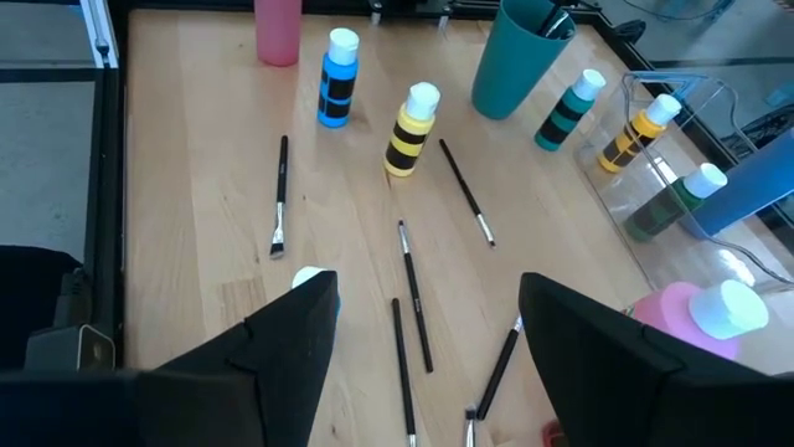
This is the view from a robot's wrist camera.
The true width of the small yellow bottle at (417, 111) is 2.9 centimeters.
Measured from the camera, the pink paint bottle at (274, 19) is 42.4 centimeters away.
